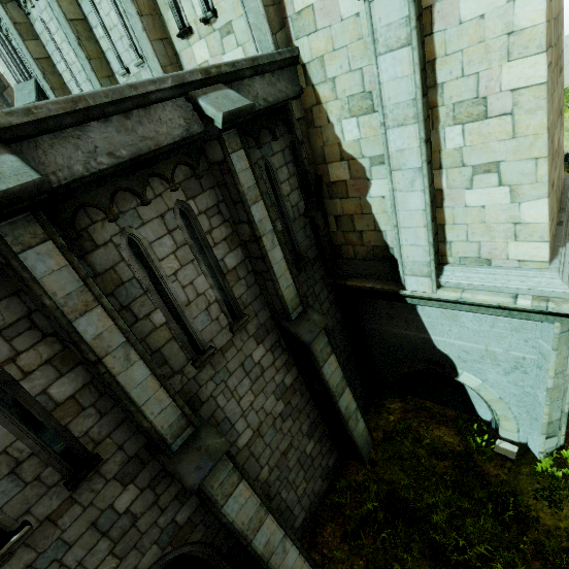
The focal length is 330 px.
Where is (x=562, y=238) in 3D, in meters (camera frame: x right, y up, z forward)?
(5.60, 0.93, 6.38)

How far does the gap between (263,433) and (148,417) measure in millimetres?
3093

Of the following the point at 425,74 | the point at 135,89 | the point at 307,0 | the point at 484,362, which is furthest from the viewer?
the point at 484,362

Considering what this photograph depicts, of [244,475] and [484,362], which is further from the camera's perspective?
[484,362]

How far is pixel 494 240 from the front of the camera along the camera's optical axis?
241 inches

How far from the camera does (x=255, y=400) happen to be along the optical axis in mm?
7040

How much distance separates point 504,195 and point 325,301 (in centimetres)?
463

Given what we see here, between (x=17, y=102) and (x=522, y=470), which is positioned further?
(x=17, y=102)

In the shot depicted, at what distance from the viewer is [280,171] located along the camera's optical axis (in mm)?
7084

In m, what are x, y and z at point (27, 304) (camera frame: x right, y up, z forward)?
(-3.05, -0.24, 4.08)

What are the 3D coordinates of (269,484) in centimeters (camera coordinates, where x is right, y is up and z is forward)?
(-32, -448, 746)

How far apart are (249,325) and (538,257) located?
5.60 meters

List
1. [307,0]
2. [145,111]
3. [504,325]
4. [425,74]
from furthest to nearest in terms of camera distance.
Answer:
[504,325]
[307,0]
[425,74]
[145,111]

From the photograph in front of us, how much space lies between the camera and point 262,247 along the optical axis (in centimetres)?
621

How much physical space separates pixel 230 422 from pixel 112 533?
2.35 meters

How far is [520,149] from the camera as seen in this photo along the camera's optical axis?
204 inches

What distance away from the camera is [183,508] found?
5931 millimetres

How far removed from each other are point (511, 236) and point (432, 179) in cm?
179

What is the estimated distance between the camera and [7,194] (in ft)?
10.4

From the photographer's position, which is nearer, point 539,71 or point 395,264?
point 539,71

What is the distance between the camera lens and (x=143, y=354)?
15.4ft

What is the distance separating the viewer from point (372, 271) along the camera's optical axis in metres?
7.94

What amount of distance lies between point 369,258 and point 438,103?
361 centimetres
